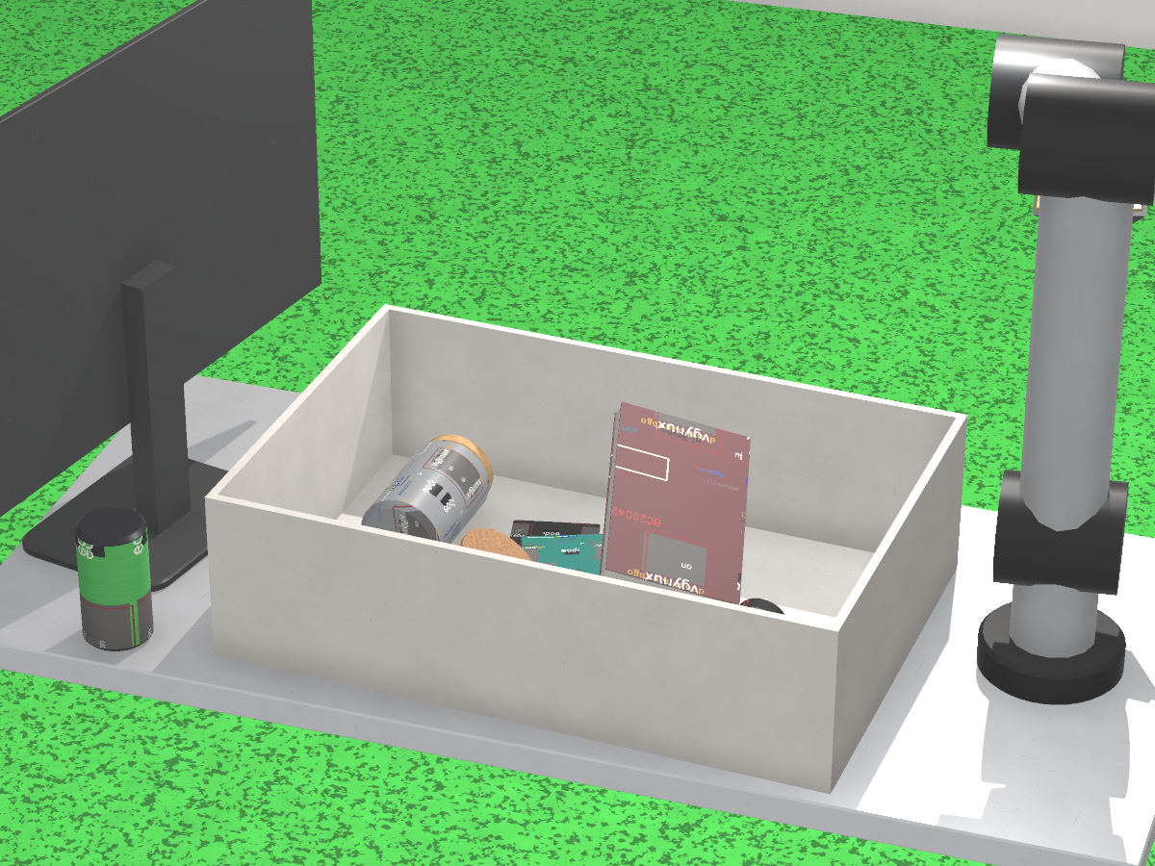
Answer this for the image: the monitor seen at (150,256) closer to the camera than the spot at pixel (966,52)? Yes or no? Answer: Yes
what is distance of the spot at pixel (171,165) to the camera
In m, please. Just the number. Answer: 3.39
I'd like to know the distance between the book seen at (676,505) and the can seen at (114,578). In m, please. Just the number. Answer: 0.52
